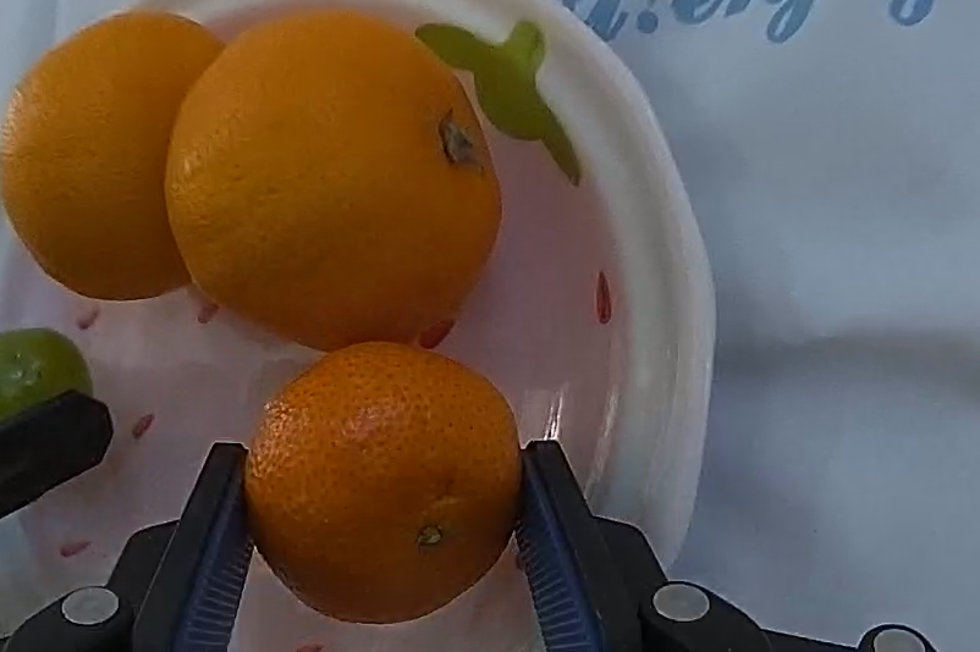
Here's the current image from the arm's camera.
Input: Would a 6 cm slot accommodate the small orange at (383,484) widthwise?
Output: Yes.
